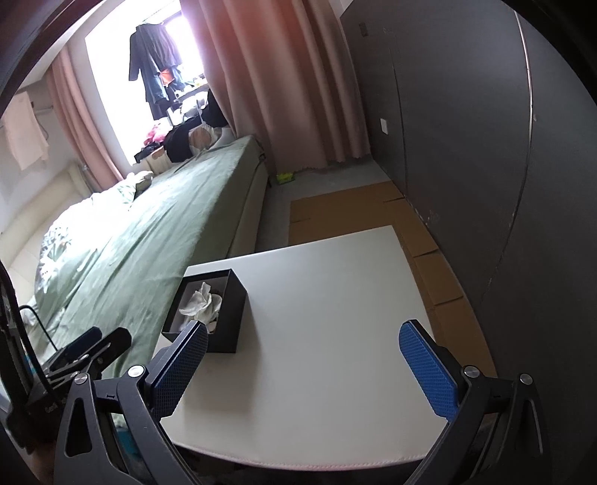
camera to point (300, 219) distance pls
A rough figure will do. -> 1292 mm
Point (208, 305) is how far from the camera? A rough figure will do. -> 310 mm
Point (272, 180) from point (300, 219), distance? A rough figure will do. -> 630 mm
Can you estimate how far point (284, 306) is from point (208, 305)? A rough figure will do. -> 114 mm
